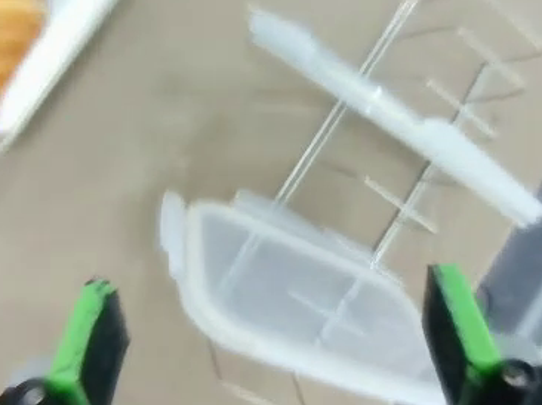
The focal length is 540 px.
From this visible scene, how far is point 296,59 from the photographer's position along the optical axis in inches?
9.59

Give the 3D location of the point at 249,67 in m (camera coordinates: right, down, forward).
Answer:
(-0.016, -0.098, 0.381)

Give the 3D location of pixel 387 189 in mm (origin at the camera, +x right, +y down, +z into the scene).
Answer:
(90, -9, 413)

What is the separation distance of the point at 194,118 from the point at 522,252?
1.361 m

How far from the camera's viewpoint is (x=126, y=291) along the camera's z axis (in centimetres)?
39.2

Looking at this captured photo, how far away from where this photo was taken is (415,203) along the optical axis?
0.418 metres

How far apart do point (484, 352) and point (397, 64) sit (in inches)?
13.19

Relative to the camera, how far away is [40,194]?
369 millimetres

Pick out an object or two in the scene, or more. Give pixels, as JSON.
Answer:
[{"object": "clear lids", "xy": [295, 297]}]

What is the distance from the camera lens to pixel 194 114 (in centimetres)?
38.0

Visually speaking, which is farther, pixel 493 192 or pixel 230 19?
pixel 230 19

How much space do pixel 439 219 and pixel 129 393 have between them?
0.940ft

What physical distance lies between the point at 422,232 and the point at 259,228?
0.137 metres

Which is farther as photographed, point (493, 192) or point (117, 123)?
point (117, 123)

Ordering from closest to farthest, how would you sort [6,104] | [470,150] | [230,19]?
[470,150]
[6,104]
[230,19]

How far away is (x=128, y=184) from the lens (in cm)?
38.0

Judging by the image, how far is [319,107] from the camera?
39.5 cm

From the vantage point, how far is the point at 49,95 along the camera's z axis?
35.9cm
